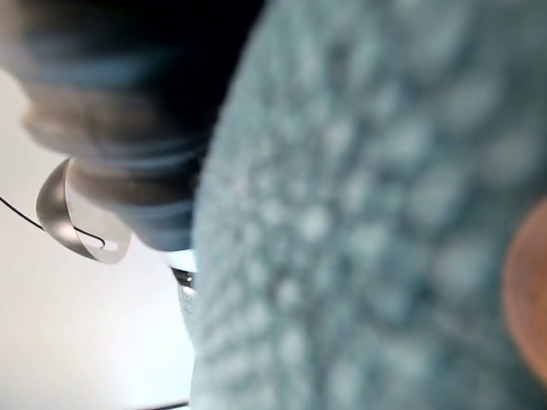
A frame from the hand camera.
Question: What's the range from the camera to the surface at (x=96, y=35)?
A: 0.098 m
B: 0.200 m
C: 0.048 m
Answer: C

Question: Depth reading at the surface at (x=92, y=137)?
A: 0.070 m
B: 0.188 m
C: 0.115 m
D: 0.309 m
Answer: A

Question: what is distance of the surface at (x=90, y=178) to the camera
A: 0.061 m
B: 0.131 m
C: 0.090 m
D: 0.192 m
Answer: C

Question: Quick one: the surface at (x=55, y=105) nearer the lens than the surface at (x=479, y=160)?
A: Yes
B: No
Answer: B

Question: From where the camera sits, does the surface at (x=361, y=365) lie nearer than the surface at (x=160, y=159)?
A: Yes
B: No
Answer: A

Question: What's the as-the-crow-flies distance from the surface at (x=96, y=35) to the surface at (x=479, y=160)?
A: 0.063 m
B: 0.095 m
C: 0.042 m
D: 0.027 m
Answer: A

